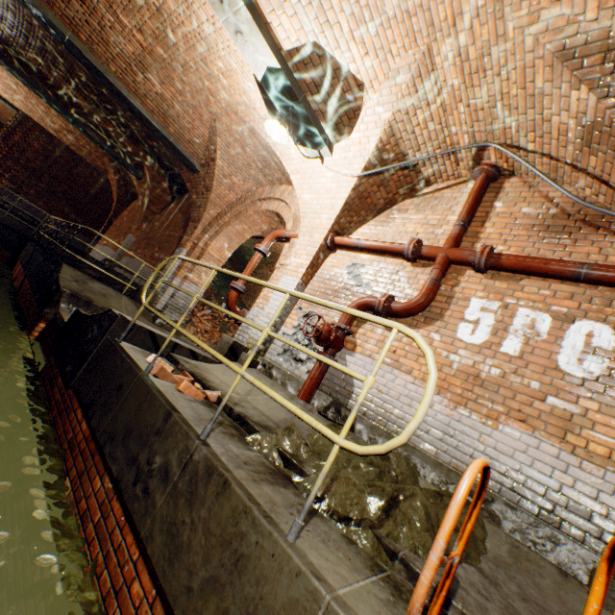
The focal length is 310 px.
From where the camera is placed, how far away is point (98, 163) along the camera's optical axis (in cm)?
1458

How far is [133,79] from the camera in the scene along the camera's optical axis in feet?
22.5

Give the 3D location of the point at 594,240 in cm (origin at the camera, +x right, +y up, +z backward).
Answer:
(331, 77, -355)

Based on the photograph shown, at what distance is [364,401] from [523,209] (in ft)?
11.1

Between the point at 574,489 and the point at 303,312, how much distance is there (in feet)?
13.1

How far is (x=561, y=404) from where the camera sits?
9.90 ft

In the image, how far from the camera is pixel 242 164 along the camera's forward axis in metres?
8.01

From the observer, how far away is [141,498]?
222 centimetres

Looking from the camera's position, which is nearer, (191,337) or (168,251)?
(191,337)

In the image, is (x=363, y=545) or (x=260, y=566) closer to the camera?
(x=260, y=566)

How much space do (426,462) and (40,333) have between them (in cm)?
726

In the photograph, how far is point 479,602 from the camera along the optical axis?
6.09 feet

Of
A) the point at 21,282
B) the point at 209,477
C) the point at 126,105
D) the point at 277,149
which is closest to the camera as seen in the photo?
the point at 209,477

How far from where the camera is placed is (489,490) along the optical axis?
3.00 metres

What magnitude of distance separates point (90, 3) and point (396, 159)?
20.7 ft

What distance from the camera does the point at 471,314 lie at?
3896mm

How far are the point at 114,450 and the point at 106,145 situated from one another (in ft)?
40.6

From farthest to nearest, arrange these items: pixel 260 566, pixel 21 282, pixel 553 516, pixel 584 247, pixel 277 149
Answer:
pixel 21 282 > pixel 277 149 > pixel 584 247 > pixel 553 516 > pixel 260 566

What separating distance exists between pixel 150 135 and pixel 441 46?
884 centimetres

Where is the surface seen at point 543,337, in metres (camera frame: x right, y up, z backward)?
(2.58, -0.33, -3.36)

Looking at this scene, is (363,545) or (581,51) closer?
(363,545)

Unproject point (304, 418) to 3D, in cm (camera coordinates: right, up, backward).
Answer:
(-2, -68, -189)

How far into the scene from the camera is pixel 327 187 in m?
5.68
